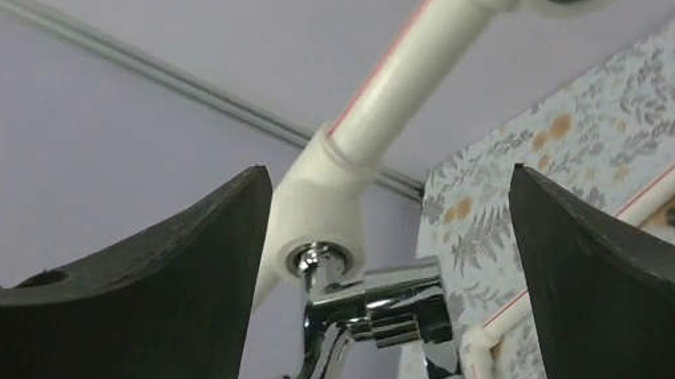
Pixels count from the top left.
left or right from the fingertips to the white pipe at (447, 24) = Right
forward gap from the jaw tips along the gripper's pointing direction to the white pipe at (447, 24) = 2.5 inches
measured depth of the shiny silver faucet at (393, 307) = 7.0 inches
